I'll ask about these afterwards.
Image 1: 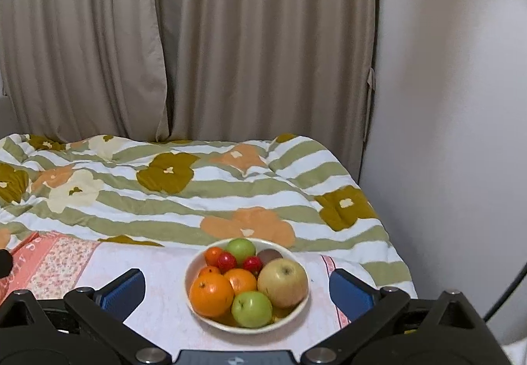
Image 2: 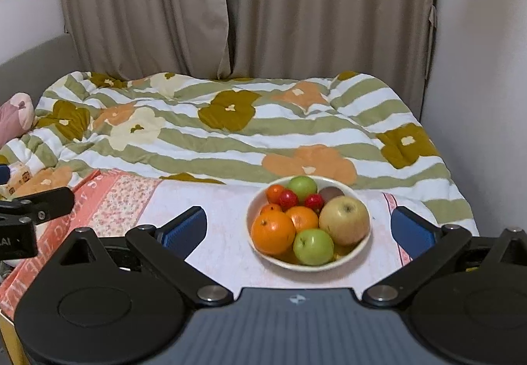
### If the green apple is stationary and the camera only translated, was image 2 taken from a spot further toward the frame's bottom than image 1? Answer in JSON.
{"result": "yes"}

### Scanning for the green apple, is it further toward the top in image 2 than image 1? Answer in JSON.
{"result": "yes"}

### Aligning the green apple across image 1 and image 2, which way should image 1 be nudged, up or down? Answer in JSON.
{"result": "up"}

